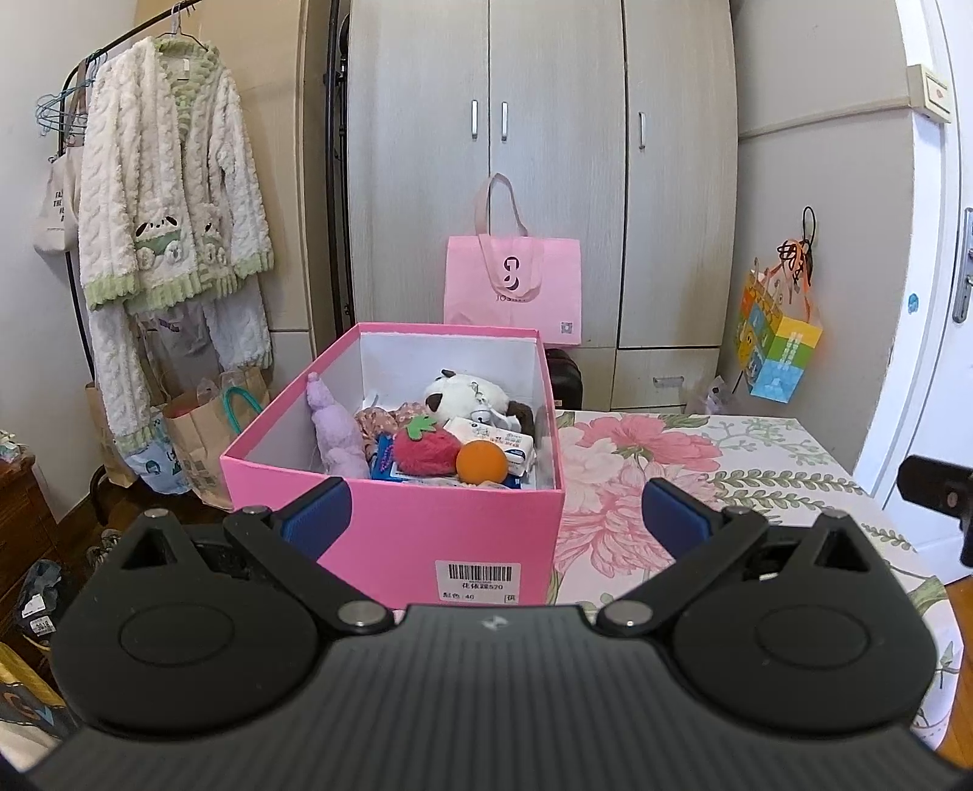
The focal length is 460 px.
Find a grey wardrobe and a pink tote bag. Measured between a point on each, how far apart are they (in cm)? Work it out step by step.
Grey wardrobe: at (457, 89), depth ≈ 94.3 cm
Pink tote bag: at (522, 281), depth ≈ 102.8 cm
Gap across the image ≈ 50.1 cm
Depth gap = 102.8 - 94.3 = 8.5 cm
Straight-line distance = √(gap across the image² + depth gap²) = √(50.1² + 8.5²) = 50.8 cm
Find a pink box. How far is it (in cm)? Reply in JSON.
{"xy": [403, 528], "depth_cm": 23.7}
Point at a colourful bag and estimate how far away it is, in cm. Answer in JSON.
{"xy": [775, 344], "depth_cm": 79.6}
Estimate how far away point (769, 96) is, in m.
0.86
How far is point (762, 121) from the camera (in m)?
0.93
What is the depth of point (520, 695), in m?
0.04
